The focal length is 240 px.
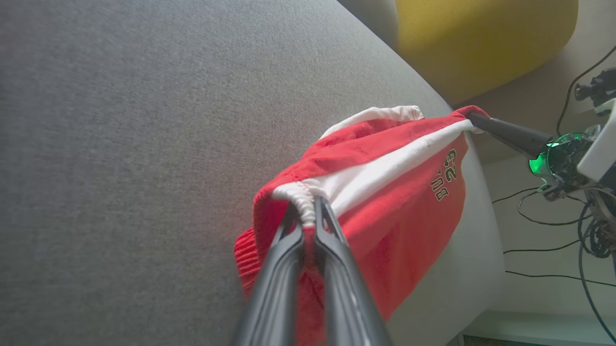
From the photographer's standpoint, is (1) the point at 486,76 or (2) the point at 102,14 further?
(1) the point at 486,76

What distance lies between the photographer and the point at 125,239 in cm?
10.7

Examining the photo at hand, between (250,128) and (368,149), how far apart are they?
80mm

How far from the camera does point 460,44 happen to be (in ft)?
1.84

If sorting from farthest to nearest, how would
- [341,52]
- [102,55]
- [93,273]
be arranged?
[341,52], [102,55], [93,273]

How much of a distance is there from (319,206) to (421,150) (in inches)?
4.46

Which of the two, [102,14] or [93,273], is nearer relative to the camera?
[93,273]

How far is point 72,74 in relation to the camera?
0.11m

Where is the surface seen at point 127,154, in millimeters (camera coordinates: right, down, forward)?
(-88, -6, 115)

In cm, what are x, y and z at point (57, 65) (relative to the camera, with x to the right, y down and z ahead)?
(-11.8, -4.8, 10.6)

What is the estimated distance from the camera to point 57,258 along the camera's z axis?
91 mm

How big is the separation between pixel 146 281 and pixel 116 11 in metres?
0.15

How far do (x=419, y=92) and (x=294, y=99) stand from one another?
280 mm

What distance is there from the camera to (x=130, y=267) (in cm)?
10.5

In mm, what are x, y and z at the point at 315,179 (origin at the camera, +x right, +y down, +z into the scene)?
(4, 7, 119)

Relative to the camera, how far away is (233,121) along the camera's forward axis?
155 millimetres

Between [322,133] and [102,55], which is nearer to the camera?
[102,55]

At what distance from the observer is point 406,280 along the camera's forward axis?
0.20m

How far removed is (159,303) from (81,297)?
0.03 metres

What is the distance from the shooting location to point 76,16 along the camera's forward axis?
115mm

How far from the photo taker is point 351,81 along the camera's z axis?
254 mm

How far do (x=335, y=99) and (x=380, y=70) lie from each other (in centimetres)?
12.6

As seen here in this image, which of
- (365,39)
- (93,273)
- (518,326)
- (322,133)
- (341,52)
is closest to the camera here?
(93,273)
